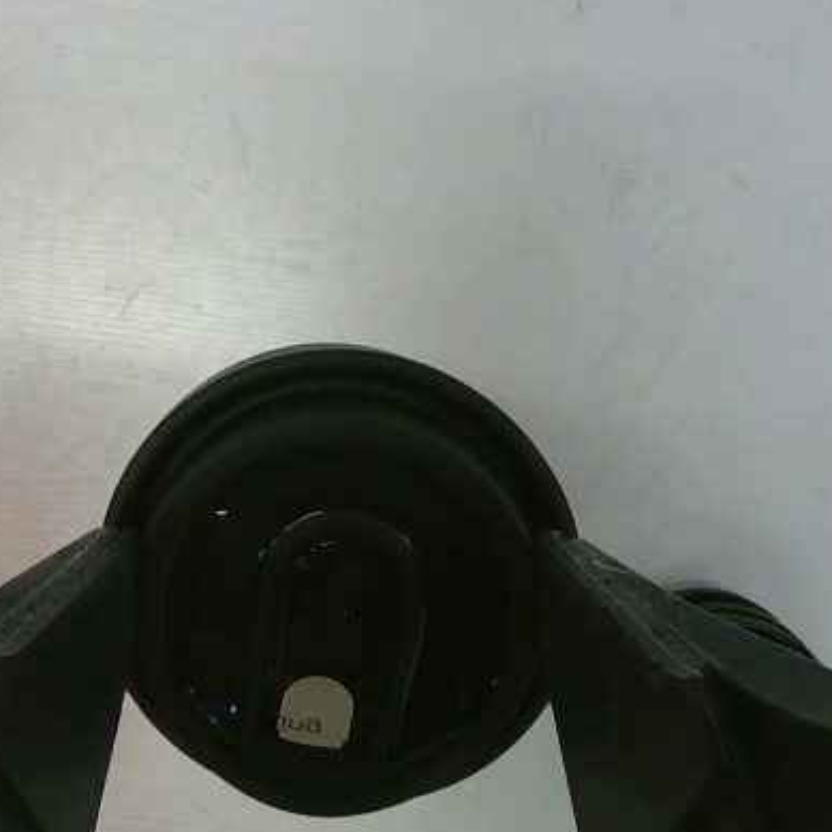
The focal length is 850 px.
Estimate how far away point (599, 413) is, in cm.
37.5
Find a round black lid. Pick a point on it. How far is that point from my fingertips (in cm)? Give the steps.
Where the fingertips would meet: pixel (323, 505), depth: about 14.9 cm
Round black lid: pixel (334, 456), depth: about 13.6 cm
Forward = object depth - fingertip depth = 13.6 - 14.9 = -1.3 cm
Right of the fingertips: about 0.2 cm
Down from the fingertips: about -0.9 cm
Distance = sqrt(forward^2 + right^2 + down^2) = sqrt((-1.3)^2 + 0.2^2 + (-0.9)^2) = 1.6 cm
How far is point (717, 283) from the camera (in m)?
0.375
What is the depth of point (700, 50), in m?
0.371
